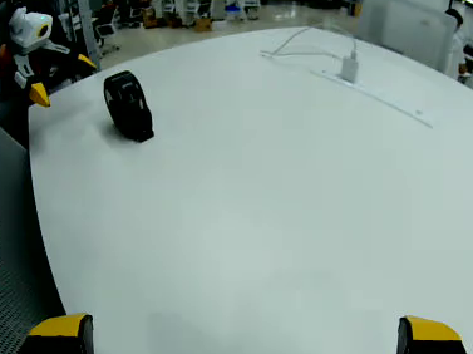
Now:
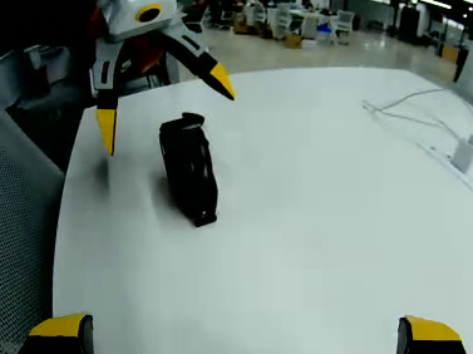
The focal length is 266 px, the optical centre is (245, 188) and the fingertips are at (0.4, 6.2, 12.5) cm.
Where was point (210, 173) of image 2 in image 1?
[144, 104]
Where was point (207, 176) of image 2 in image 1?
[142, 107]
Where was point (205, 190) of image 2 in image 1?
[142, 117]
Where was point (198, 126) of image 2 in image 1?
[130, 74]
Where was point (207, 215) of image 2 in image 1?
[147, 132]
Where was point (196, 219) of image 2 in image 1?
[138, 138]
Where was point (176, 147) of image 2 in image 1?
[116, 91]
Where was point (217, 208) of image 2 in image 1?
[153, 127]
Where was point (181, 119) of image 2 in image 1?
[117, 74]
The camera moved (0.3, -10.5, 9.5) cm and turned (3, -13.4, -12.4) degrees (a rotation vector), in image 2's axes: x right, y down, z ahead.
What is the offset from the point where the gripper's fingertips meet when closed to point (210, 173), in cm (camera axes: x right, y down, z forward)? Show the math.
In image 1: (144, 104)
Lens distortion: too large to triangulate
Depth by eye ≈ 26.6 cm
Right of the camera = (x − centre x) × depth / focal length = (210 − 245) × 26.6 / 266 = -3.5 cm
Down from the camera = (y − centre y) × depth / focal length = (173 − 188) × 26.6 / 266 = -1.5 cm
From the fingertips = (right, down, depth) − fingertips = (-3.5, -1.5, 26.6) − (0.4, 6.2, 12.5) = (-3.9, -7.7, 14.1) cm
Would closing now pinch that exact spot? no
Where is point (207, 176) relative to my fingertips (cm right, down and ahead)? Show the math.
In image 1: (142, 107)
Lens distortion: too large to triangulate
Depth by eye ≈ 26.3 cm
Right of the camera = (x − centre x) × depth / focal length = (207 − 245) × 26.3 / 266 = -3.8 cm
Down from the camera = (y − centre y) × depth / focal length = (176 − 188) × 26.3 / 266 = -1.2 cm
From the fingertips = (right, down, depth) − fingertips = (-3.8, -1.2, 26.3) − (0.4, 6.2, 12.5) = (-4.2, -7.4, 13.8) cm
Would closing now pinch that exact spot? no
